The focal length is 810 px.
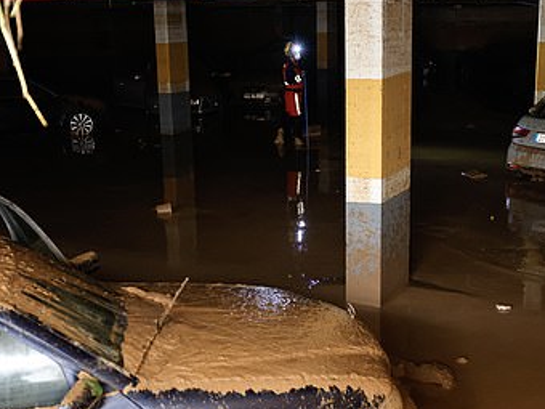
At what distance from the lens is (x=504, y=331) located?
22.5ft

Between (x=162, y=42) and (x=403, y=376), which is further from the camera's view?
(x=162, y=42)

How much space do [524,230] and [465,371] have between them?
14.4 ft

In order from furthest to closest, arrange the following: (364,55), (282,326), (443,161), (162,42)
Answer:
(162,42), (443,161), (364,55), (282,326)

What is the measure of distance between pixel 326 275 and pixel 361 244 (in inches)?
28.6

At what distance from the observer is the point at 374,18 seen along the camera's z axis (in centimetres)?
753

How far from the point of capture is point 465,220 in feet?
34.7

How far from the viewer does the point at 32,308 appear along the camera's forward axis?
4033 millimetres

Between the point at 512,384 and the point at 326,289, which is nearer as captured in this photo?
the point at 512,384

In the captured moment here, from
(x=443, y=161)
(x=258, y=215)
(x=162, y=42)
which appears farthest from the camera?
(x=162, y=42)

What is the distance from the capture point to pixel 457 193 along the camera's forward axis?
12174 millimetres

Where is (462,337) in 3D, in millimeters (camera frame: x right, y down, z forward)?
(1609, 1126, 6755)

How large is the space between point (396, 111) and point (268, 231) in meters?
2.85

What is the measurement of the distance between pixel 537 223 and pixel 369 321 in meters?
4.07

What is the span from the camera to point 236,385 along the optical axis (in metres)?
4.05

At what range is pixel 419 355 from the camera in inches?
252

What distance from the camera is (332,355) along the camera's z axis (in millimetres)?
4422

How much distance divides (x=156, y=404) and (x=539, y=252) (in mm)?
6302

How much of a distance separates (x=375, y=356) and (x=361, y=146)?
3.53 m

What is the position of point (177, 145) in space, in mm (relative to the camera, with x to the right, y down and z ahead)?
(-1935, -1200, 16920)

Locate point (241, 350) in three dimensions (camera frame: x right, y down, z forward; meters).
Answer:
(-0.17, 0.79, 4.37)

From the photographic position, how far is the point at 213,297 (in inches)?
205

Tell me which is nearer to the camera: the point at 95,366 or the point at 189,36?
the point at 95,366
